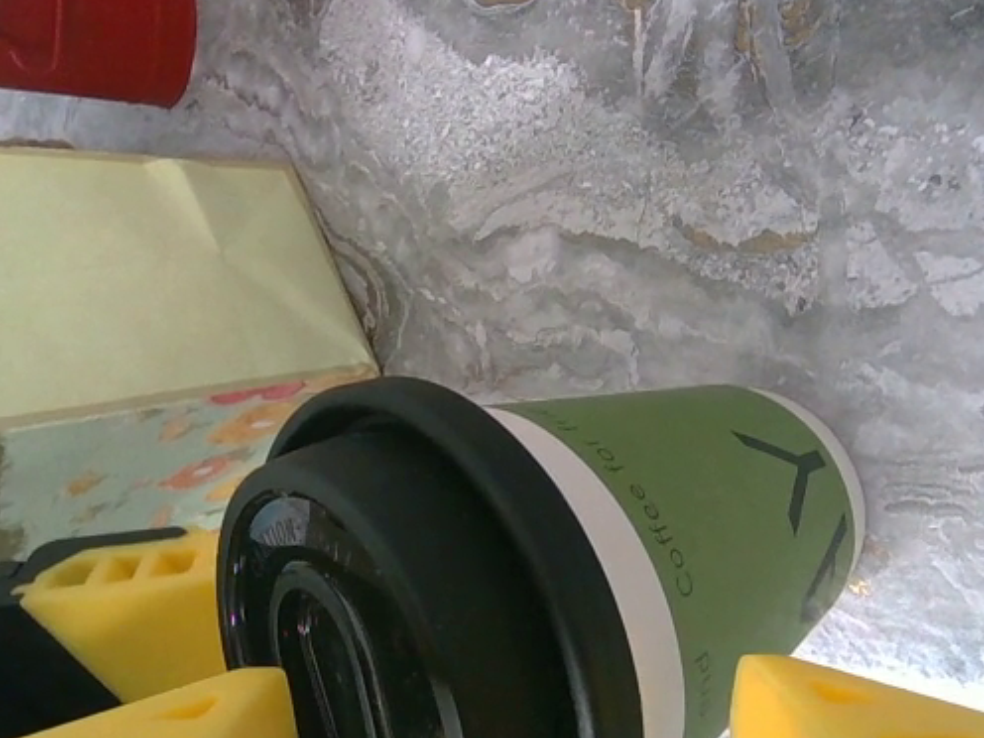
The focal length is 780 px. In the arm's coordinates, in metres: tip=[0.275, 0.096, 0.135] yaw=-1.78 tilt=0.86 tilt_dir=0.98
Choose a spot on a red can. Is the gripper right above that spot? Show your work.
Red can: pixel (70, 10)
Spot straight below the gripper: (553, 675)
Offset right in the picture ≈ -0.345 m
Offset up in the picture ≈ 0.177 m
Picture right, in the arm's axes = (cos(yaw), sin(yaw)) = (cos(-1.78), sin(-1.78)) = (-0.208, -0.978)
Picture up, in the arm's axes = (-sin(yaw), cos(yaw)) = (0.978, -0.208)
Move = offset right * picture right + offset up * picture up = -0.345 * (-0.208, -0.978) + 0.177 * (0.978, -0.208) = (0.245, 0.301) m
Goal = tip + move = (0.275, 0.096) + (0.245, 0.301) = (0.520, 0.397) m
Distance to move = sqrt(0.245^2 + 0.301^2) = 0.388 m
Lined up (within 0.02 m)? 0.388 >= 0.02, so no
